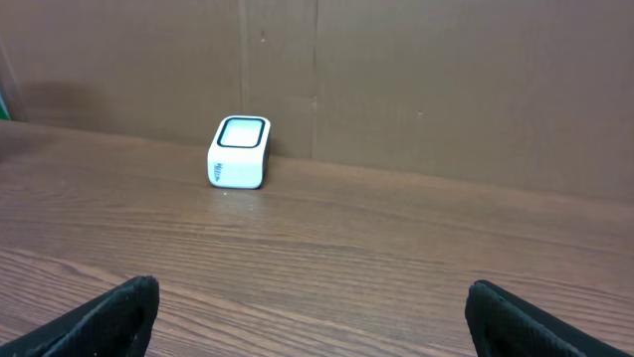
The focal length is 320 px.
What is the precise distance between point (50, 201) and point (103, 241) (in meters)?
0.161

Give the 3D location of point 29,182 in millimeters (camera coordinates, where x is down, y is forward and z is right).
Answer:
(6, 525, -477)

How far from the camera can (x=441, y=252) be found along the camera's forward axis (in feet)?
1.342

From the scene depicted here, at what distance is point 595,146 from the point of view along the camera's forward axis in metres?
0.528

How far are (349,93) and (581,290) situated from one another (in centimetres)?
43.2

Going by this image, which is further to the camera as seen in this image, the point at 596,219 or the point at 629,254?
the point at 596,219

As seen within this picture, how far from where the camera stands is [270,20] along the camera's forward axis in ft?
1.875

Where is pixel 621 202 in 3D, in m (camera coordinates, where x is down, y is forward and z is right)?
(0.040, 0.547, 0.515)

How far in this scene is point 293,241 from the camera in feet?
1.370

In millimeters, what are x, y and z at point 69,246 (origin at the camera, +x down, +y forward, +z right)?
(82, 387, -302)

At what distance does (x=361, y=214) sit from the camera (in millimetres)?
483

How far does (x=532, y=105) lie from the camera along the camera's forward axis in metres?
0.526

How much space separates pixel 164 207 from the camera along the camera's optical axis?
0.476 metres

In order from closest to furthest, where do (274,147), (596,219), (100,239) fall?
1. (100,239)
2. (596,219)
3. (274,147)

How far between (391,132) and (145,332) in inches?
22.08

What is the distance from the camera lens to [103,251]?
0.381 m

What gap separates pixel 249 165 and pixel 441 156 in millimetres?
348

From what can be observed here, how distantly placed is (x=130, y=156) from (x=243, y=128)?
0.259m

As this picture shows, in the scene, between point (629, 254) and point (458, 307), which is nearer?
point (458, 307)

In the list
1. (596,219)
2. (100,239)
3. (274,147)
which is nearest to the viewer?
(100,239)

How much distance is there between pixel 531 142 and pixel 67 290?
2.243 ft

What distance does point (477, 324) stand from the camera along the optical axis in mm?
90

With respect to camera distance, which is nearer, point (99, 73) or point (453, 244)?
point (453, 244)
